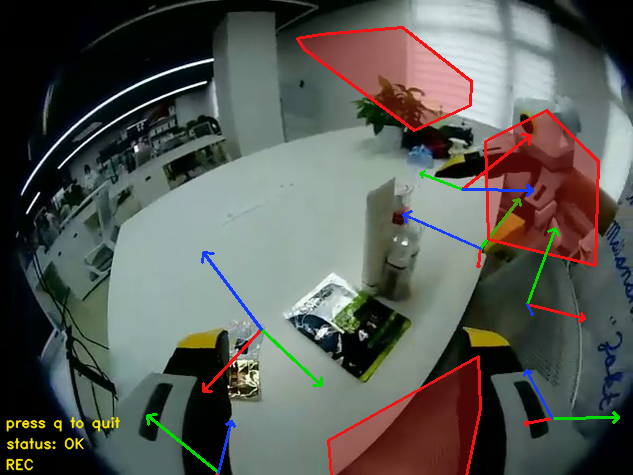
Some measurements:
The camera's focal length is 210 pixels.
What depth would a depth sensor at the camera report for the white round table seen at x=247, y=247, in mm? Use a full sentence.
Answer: The depth of the white round table seen at x=247, y=247 is 433 mm.
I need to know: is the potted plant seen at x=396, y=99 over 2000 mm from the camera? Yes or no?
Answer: No
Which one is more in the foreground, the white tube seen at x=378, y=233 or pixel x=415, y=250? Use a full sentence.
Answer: Of the white tube seen at x=378, y=233 and pixel x=415, y=250, the one in front from the camera's view is the white tube seen at x=378, y=233.
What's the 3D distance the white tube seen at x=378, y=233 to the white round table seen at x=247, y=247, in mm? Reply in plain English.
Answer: Straight-line distance, the white tube seen at x=378, y=233 to the white round table seen at x=247, y=247: 312 mm.
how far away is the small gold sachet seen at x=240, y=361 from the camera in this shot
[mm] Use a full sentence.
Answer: In this image, the depth of the small gold sachet seen at x=240, y=361 is roughly 246 mm.
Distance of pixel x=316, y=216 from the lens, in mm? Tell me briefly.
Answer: Pixel x=316, y=216 has a depth from the camera of 511 mm.
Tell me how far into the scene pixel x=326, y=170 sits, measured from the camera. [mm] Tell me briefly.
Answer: Pixel x=326, y=170 sits 737 mm from the camera.
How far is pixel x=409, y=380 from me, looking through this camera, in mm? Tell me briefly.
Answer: Measured from the camera, pixel x=409, y=380 is 222 mm away.
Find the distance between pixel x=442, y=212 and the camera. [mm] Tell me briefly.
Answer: The distance between the lens and pixel x=442, y=212 is 511 mm.
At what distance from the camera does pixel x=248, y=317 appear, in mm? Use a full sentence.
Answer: From where the picture was taken, pixel x=248, y=317 is about 306 mm away.
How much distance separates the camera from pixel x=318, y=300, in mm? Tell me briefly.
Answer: Along the camera's viewing axis, pixel x=318, y=300 is 327 mm out.
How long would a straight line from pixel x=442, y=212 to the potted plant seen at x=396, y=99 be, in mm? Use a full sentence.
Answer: Between pixel x=442, y=212 and the potted plant seen at x=396, y=99, the distance is 683 mm.
